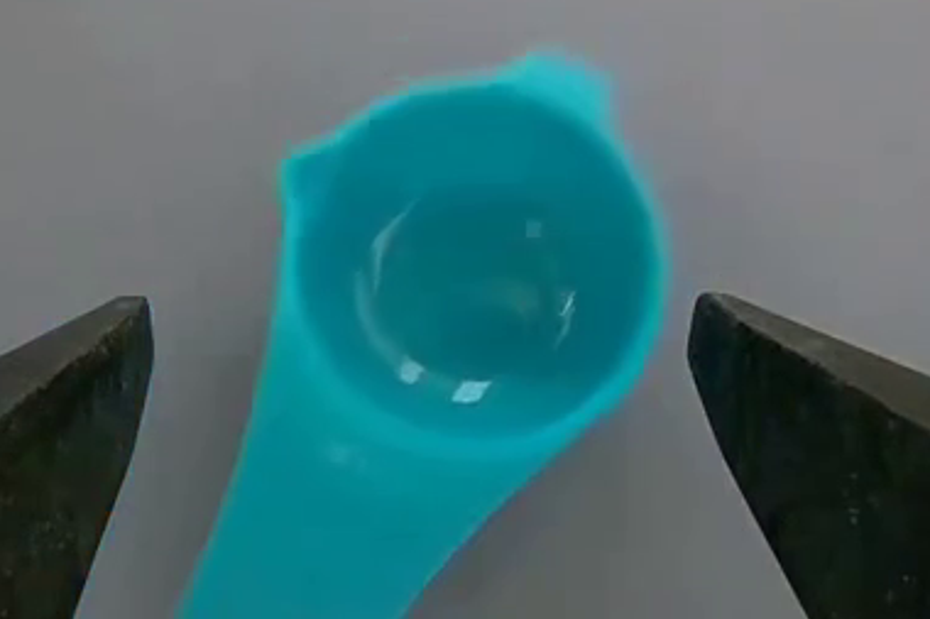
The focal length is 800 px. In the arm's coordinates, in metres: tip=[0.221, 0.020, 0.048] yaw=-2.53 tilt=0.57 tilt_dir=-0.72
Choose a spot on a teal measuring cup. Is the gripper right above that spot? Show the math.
Teal measuring cup: at (480, 267)
Going straight down, the gripper lands at: (459, 356)
Offset right in the picture: about 0.004 m
Offset up in the picture: about 0.018 m
Picture right, in the arm's axes = (cos(yaw), sin(yaw)) = (cos(-2.53), sin(-2.53)) = (-0.819, -0.574)
Picture up, in the arm's axes = (-sin(yaw), cos(yaw)) = (0.574, -0.819)
Move = offset right * picture right + offset up * picture up = 0.004 * (-0.819, -0.574) + 0.018 * (0.574, -0.819) = (0.007, -0.017) m
Goal = tip + move = (0.221, 0.020) + (0.007, -0.017) = (0.228, 0.003) m
Length of the move = sqrt(0.007^2 + (-0.017)^2) = 0.018 m
Lined up (within 0.02 m)? 0.018 < 0.02, so yes
